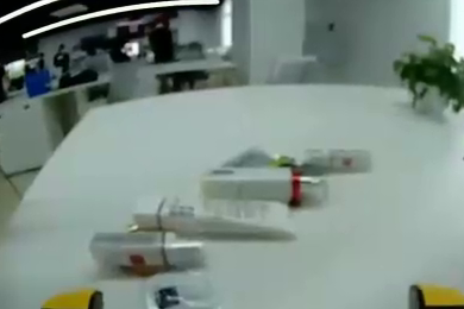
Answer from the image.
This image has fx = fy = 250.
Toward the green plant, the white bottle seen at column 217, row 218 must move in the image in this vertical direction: up.
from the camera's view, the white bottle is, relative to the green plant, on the left.
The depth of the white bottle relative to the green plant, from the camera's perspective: closer.
